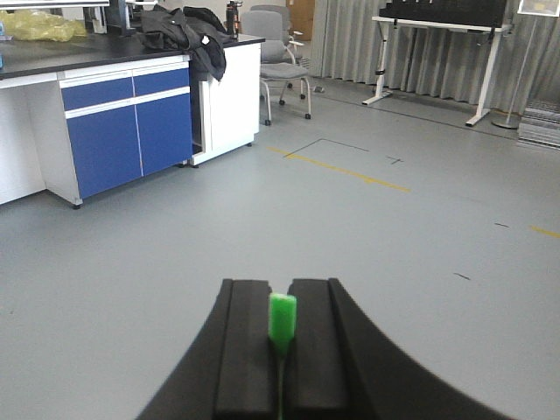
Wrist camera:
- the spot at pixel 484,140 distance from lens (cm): 347.0
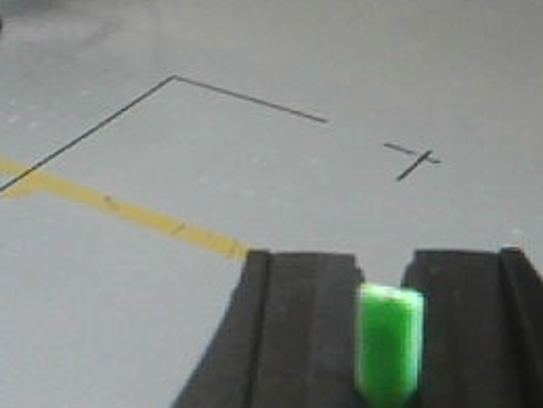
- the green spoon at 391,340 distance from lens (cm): 10.1
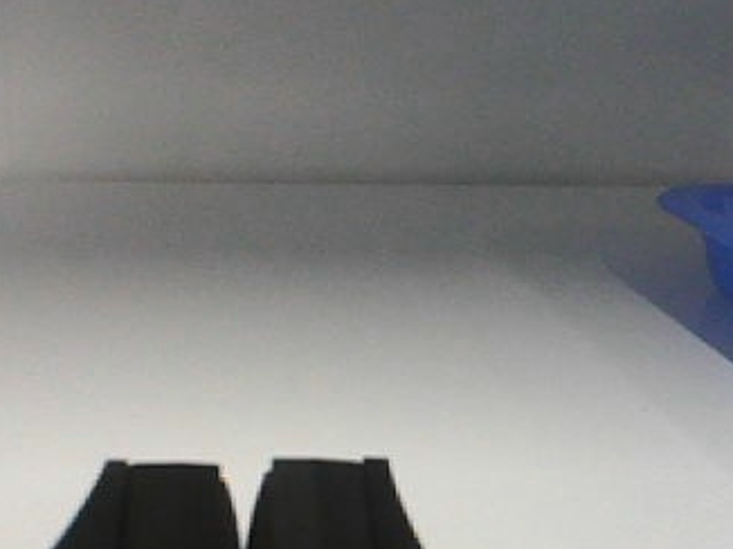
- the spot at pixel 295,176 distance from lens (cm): 55.5
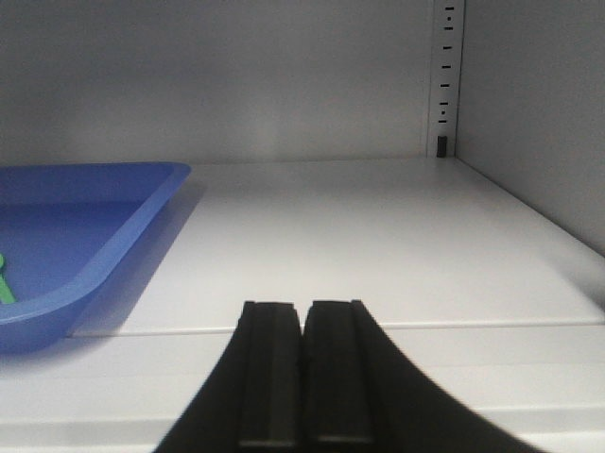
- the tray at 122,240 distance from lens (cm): 23.5
